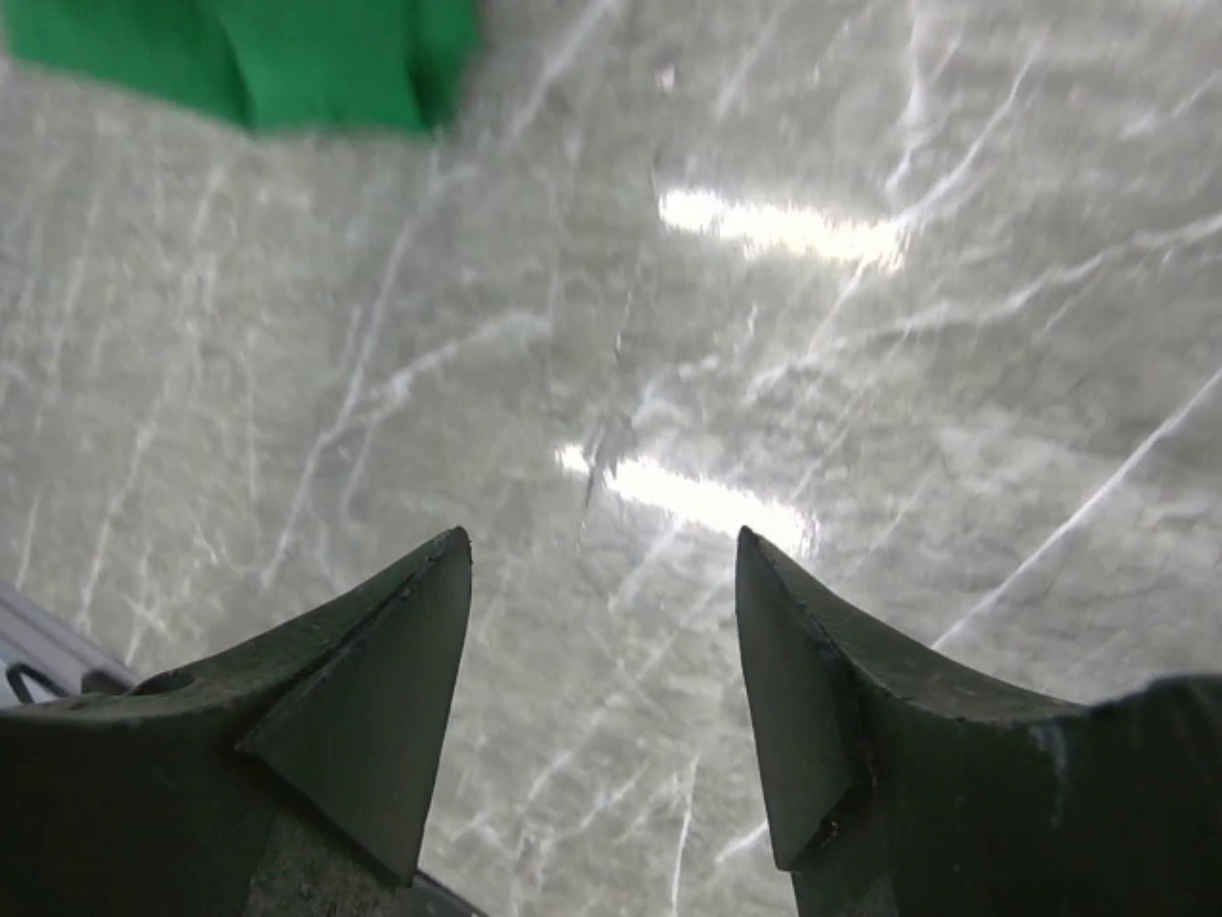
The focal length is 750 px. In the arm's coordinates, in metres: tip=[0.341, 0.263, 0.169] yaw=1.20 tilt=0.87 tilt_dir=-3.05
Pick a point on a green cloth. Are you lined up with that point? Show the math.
Green cloth: pixel (264, 65)
Spot straight below the gripper: (807, 459)
Gap right in the image ≈ -0.235 m
Gap up in the image ≈ 0.169 m
Image right, in the arm's axes = (cos(yaw), sin(yaw)) = (cos(1.20), sin(1.20)) = (0.362, 0.932)
Image up, in the arm's axes = (-sin(yaw), cos(yaw)) = (-0.932, 0.362)
Move = gap right × image right + gap up × image up = -0.235 × (0.362, 0.932) + 0.169 × (-0.932, 0.362) = (-0.243, -0.158) m
Target = tip + move = (0.341, 0.263) + (-0.243, -0.158) = (0.098, 0.105) m
Distance to move = √((-0.243)² + (-0.158)²) = 0.290 m
Lined up (within 0.02 m)? 0.290 ≥ 0.02, so no
